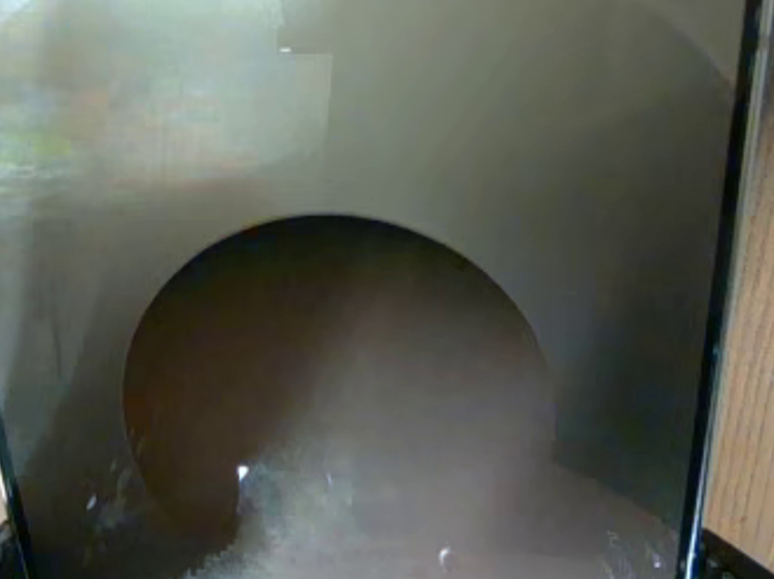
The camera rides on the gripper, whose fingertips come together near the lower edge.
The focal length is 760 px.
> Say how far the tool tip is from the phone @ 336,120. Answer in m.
About 0.056 m.
